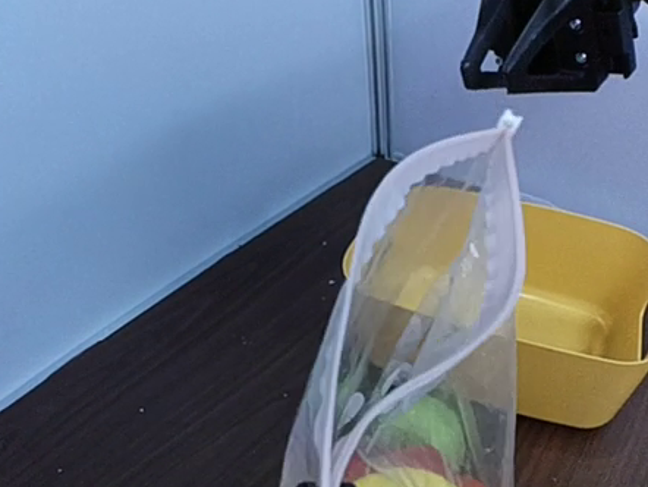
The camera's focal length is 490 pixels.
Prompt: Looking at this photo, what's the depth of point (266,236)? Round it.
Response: Around 72 cm

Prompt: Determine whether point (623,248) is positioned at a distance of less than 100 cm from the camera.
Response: Yes

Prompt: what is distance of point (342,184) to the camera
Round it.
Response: Around 83 cm

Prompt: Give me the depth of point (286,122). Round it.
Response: Around 74 cm

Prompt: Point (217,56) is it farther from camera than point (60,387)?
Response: Yes

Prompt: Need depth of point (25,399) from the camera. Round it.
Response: Around 49 cm

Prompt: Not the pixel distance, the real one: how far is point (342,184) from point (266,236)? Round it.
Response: Around 18 cm

